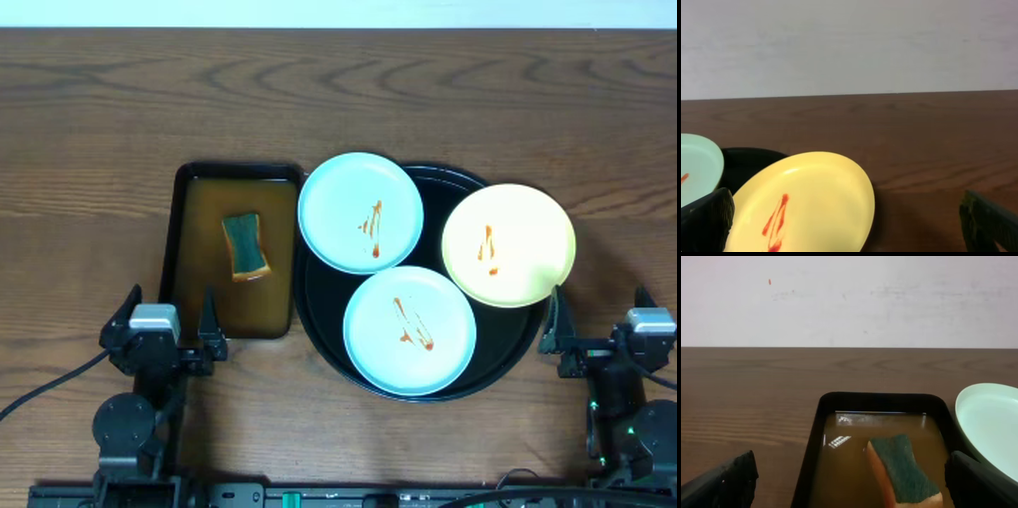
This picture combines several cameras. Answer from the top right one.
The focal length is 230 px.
Operator: If the gripper were to line up with the yellow plate at (803, 204), would it shift left or right? Answer in JSON.
Robot: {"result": "left"}
Operator: How deep is the yellow plate at (803, 204) relative to the fingertips, in the gripper's pointing direction (meters)? Answer in JSON.
Robot: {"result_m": 0.146}
